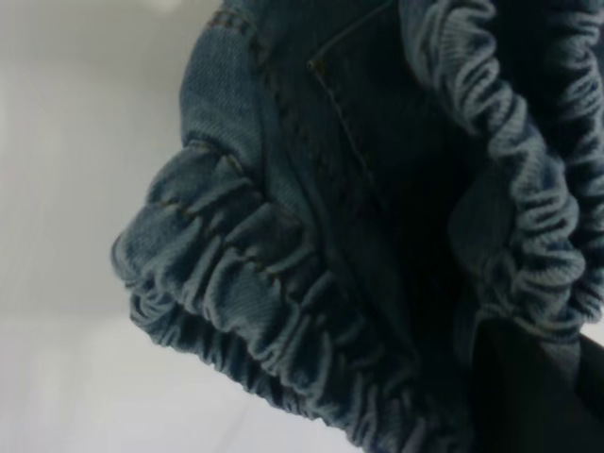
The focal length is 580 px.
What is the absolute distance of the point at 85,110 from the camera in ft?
0.703

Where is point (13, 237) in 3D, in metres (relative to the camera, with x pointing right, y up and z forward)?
(-0.109, -0.001, 0.216)

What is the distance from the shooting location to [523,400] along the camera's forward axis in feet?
0.305

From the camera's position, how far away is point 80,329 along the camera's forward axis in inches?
9.10

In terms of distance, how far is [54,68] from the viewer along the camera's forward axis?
0.207 meters

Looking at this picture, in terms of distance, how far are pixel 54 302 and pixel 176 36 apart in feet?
0.369

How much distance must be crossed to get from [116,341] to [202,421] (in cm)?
5.6

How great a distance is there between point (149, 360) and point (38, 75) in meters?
0.119

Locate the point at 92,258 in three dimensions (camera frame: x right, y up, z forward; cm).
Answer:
(-8.4, -1.0, 22.7)

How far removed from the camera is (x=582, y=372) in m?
0.102

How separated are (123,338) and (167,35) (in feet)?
0.398

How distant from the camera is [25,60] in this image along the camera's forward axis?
8.02 inches

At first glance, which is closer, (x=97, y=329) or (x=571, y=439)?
(x=571, y=439)

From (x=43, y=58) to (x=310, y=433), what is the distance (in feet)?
0.665

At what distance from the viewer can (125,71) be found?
216 millimetres

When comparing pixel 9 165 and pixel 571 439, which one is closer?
pixel 571 439

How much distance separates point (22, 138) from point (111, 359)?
0.093 m

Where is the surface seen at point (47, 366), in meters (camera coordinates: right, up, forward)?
(-0.102, -0.052, 0.229)

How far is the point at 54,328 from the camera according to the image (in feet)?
0.746

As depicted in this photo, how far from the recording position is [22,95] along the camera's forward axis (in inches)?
8.12
